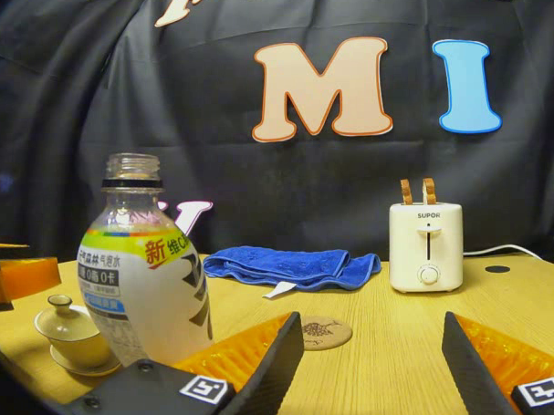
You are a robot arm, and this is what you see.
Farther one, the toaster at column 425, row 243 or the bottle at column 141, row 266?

The toaster lies farther out.

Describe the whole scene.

A light wooden table holds a plastic bottle, a small lidded cup, a blue towel, a round coaster and a toaster. A dark cloth with large cut-out letters hangs behind it. Orange and black gripper fingers reach in from the bottom of the view.

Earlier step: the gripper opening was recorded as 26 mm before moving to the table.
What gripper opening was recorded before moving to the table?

26 mm

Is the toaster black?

No, the toaster is white or cream-coloured.

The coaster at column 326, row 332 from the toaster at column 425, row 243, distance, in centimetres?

It comes to 22.8 centimeters.

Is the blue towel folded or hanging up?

Folded on the table

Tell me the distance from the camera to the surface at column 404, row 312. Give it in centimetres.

Depth: 37.3 centimeters.

